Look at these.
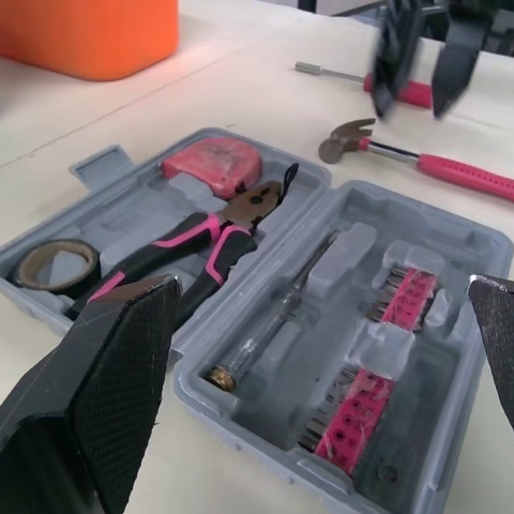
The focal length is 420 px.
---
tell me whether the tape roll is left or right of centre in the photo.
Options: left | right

left

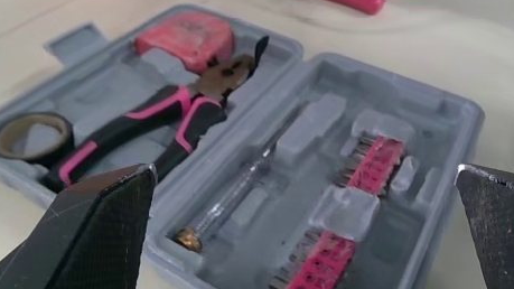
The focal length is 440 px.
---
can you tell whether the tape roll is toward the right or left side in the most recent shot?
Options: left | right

left

